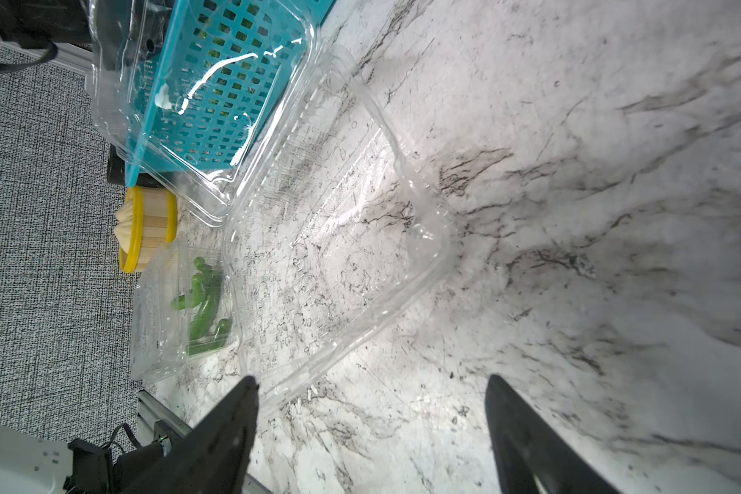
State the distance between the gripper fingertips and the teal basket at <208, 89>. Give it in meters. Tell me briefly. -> Estimated at 0.269 m.
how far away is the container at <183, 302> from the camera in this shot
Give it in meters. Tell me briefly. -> 0.331 m, roughly.
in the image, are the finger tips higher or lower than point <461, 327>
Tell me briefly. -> In the image, the finger tips appear lower than point <461, 327>.
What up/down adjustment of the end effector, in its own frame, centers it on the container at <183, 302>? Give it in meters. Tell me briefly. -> It's 0.128 m down in the gripper's frame.
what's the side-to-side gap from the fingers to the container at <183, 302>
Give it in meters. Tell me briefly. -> 0.220 m to the left, more or less.
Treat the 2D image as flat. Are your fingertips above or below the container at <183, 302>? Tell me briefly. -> In the 2D image, the fingertips are below the container at <183, 302>.
